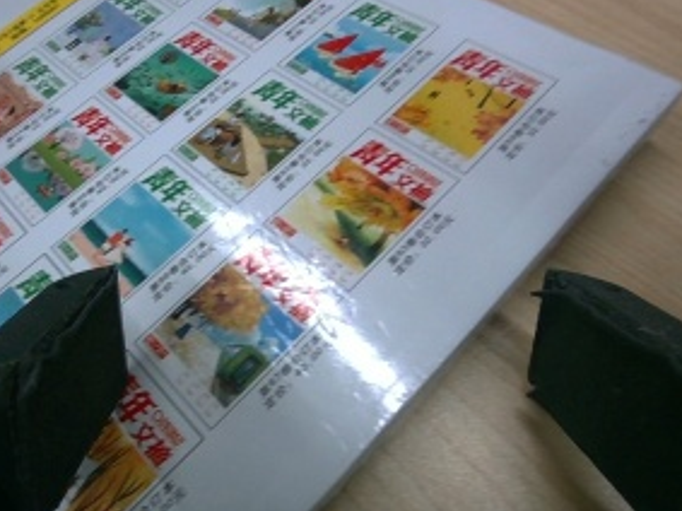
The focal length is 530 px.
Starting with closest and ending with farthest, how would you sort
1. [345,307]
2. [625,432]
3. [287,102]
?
[625,432], [345,307], [287,102]

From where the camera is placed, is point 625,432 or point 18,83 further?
point 18,83

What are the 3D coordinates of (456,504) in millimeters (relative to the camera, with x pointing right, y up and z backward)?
(21, -46, -99)

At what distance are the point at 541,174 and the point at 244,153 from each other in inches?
2.54

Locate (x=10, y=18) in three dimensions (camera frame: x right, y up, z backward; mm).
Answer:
(-104, 75, -154)

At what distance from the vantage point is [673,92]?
0.12 m

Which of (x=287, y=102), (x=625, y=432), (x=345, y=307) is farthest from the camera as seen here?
(x=287, y=102)

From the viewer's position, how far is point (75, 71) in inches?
5.55

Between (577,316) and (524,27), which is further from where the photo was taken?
(524,27)

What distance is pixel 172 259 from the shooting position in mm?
109

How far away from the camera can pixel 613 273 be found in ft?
0.39

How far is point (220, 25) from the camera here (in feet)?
0.47

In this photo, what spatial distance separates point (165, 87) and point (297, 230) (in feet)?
0.19

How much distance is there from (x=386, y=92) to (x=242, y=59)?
0.04 meters

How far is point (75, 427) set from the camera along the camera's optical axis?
0.07m

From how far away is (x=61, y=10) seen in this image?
0.505 ft

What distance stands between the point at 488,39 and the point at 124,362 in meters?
0.11

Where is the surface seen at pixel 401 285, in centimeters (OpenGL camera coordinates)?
(1.1, -0.6, -10.3)

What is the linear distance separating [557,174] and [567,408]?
50 mm

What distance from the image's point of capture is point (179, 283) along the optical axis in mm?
106

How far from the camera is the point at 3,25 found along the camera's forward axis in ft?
0.50

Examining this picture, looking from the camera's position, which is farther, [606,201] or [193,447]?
[606,201]

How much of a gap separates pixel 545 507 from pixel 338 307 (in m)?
0.05
